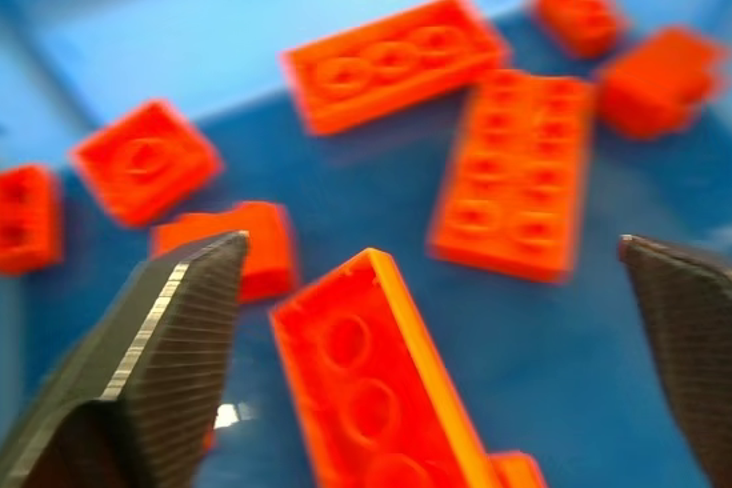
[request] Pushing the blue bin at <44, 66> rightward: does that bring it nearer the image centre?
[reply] yes
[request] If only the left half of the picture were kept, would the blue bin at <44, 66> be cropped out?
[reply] no
